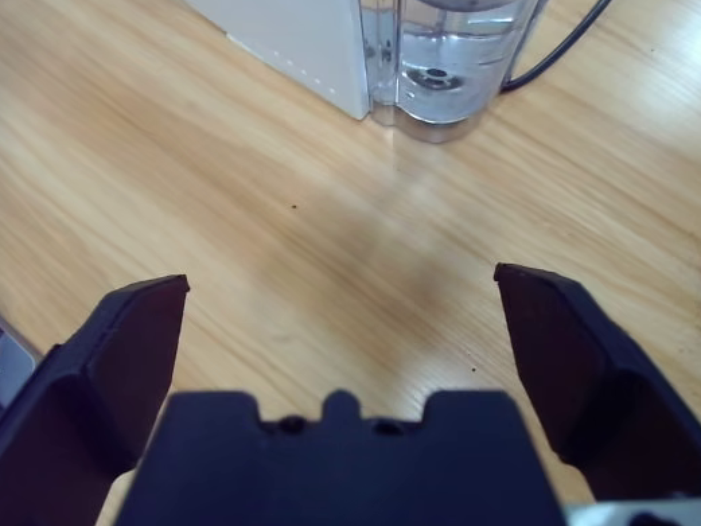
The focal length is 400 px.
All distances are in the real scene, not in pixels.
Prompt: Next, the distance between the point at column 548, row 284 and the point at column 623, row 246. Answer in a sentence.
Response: The distance separating the point at column 548, row 284 and the point at column 623, row 246 is roughly 20.1 centimeters.

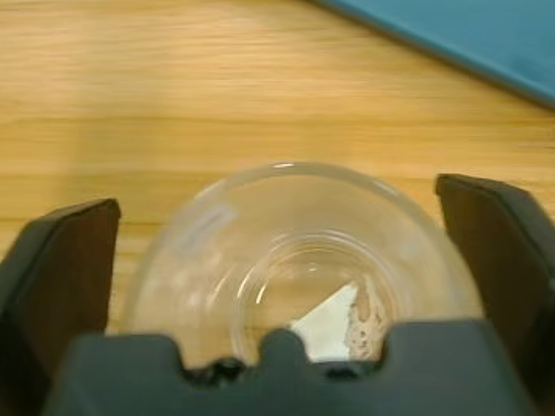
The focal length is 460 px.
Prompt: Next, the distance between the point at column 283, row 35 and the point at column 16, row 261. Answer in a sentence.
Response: The distance separating the point at column 283, row 35 and the point at column 16, row 261 is roughly 14.6 centimeters.

